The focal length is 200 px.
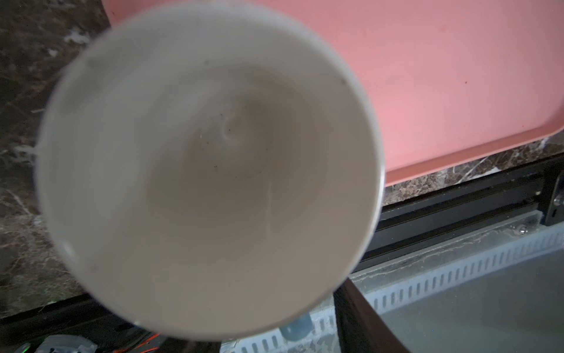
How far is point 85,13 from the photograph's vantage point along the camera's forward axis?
11.2 centimetres

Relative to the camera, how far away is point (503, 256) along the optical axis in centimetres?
24.9

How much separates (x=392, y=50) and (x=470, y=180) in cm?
16.5

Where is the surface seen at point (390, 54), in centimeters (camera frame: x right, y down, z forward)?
(8.5, -8.8, 15.1)

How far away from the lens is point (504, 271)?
0.847 ft

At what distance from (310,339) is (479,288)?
233mm

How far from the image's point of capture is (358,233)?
0.208ft

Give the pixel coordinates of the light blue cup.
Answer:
(210, 171)

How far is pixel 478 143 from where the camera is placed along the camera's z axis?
0.193 meters

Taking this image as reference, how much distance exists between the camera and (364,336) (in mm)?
61

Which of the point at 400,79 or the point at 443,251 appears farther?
the point at 443,251

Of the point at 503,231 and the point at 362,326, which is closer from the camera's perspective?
the point at 362,326

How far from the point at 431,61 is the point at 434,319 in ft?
0.948

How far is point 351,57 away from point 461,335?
0.380 meters

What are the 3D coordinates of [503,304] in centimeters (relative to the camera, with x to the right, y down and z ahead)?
(31.8, 16.9, 28.0)

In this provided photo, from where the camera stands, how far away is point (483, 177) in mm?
215

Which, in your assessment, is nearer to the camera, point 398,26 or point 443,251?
point 398,26

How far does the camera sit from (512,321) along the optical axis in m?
0.296
